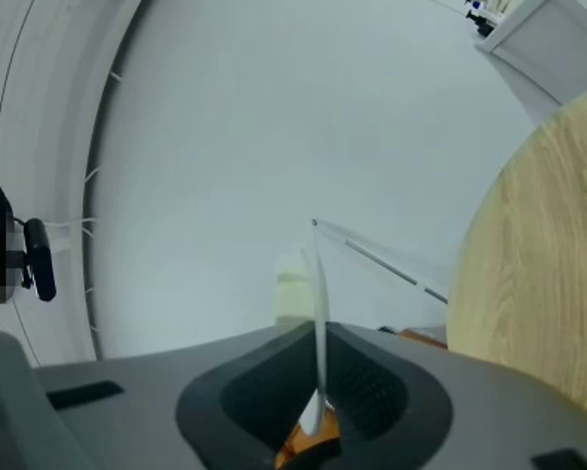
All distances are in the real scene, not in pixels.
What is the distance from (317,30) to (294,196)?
69.2 centimetres

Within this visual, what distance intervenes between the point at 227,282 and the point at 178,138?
711 millimetres

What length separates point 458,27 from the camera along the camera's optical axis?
52.1 centimetres

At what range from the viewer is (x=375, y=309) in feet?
2.986

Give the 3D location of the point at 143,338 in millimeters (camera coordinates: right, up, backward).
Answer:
(-1058, -723, -1398)

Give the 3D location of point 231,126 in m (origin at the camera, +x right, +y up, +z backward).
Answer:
(-0.270, 0.449, -0.884)

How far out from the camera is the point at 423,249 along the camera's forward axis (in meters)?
0.800

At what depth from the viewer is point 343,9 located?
0.634 meters

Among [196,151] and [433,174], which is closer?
[433,174]

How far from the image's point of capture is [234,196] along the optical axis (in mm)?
953

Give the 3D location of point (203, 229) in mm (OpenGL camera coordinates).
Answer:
(-417, 24, -1031)

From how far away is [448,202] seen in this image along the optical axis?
72.9cm

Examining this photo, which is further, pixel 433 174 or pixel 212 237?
pixel 212 237

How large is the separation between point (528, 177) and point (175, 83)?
1346mm

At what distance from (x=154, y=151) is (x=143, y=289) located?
80.5cm

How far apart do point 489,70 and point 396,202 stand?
0.683 m

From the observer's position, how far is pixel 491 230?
353mm

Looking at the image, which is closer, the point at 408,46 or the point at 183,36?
the point at 408,46

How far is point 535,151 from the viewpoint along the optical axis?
0.254m

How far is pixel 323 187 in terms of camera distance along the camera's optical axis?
2.780 feet

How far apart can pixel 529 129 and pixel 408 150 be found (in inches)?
22.07
